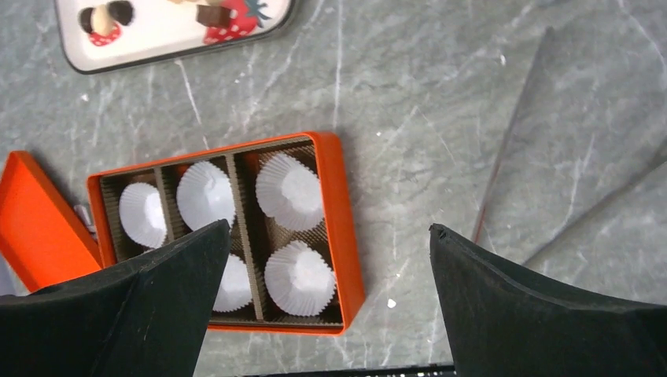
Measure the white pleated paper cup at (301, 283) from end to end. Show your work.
Real size ≈ 7.9 cm
Edges: (277, 251), (321, 310)
Size in the image = sqrt((321 - 277)^2 + (310 - 251)^2) = 74 px
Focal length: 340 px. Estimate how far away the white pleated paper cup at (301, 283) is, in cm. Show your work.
Depth = focal length * real size / size in the image = 340 * 7.9 / 74 = 36.3 cm
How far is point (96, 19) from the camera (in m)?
0.438
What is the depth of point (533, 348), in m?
0.068
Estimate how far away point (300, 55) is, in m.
0.366
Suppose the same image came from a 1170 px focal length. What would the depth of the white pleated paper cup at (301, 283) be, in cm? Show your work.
Depth = focal length * real size / size in the image = 1170 * 7.9 / 74 = 124.9 cm
